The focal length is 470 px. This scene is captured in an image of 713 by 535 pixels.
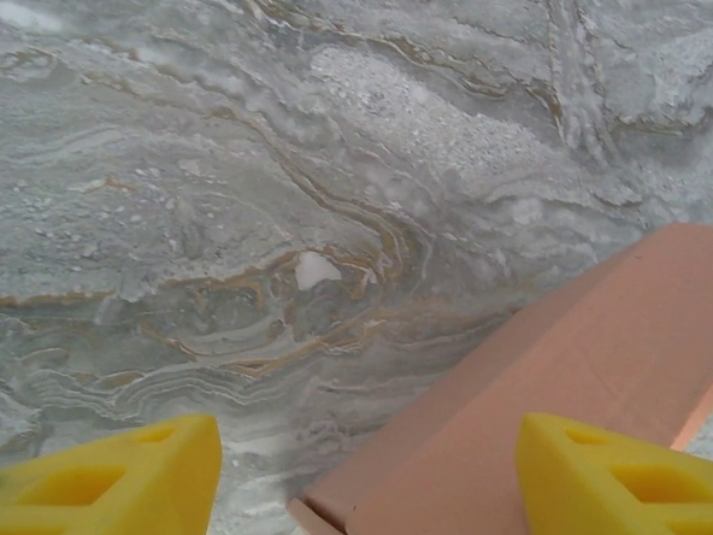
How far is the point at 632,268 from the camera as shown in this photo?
0.443 ft

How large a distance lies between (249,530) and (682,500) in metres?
0.166

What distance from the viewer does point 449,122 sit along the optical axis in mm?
276

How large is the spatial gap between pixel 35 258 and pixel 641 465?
21.4cm

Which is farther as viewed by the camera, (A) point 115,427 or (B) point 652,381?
(A) point 115,427

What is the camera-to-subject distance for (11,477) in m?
0.067

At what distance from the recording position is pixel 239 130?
234 millimetres

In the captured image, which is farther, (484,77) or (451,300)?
(484,77)

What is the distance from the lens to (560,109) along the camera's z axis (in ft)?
1.010

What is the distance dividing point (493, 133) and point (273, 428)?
0.680 ft

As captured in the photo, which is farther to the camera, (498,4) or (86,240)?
(498,4)

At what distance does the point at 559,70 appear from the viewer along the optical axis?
31.8 cm

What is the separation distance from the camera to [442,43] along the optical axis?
0.292m

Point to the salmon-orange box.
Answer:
(572,358)

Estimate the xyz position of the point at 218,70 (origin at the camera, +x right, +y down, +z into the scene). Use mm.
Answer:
(-71, -101, 240)

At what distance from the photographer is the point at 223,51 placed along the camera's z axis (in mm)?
244

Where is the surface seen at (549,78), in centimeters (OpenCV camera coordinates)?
(13.0, -12.7, 31.3)

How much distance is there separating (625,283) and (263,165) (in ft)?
0.551
